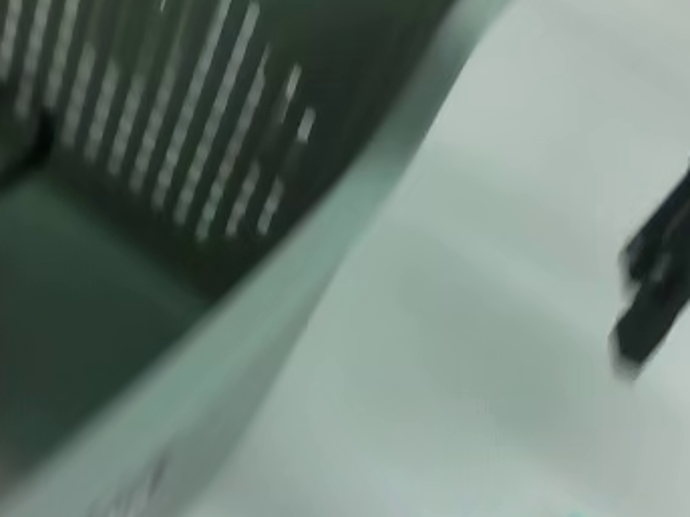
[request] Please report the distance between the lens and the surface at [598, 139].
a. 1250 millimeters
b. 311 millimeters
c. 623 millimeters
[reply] c
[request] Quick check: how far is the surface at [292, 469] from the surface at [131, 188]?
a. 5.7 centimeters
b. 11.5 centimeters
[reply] b
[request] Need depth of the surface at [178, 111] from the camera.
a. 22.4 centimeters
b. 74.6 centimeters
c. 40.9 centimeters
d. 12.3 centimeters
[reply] c
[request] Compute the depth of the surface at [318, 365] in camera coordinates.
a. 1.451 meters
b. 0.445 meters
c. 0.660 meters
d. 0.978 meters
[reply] b
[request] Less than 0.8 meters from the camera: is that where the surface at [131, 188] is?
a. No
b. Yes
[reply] b
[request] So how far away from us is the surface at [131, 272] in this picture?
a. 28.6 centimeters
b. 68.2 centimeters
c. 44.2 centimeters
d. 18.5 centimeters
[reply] c
